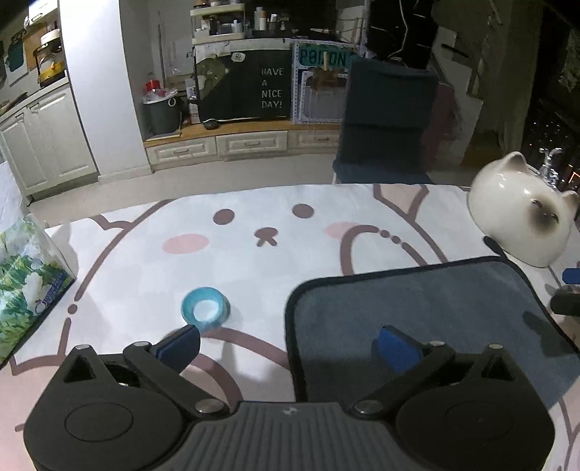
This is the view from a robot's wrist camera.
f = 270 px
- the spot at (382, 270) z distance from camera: 0.251 m
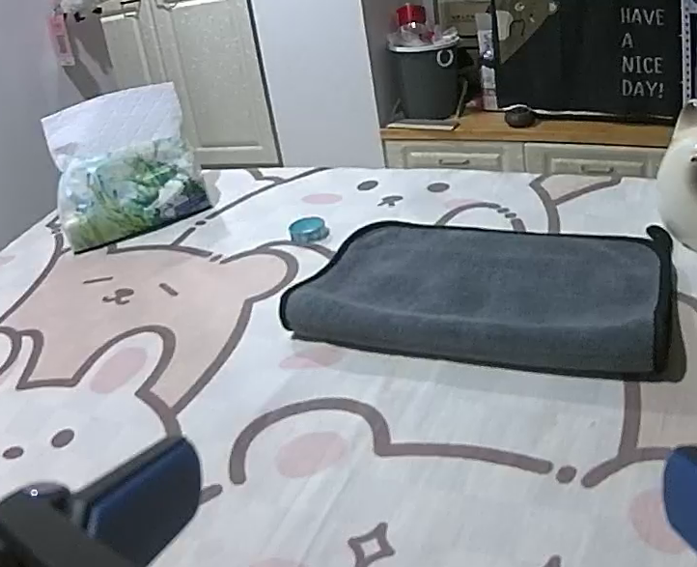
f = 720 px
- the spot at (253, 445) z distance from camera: 0.482 m
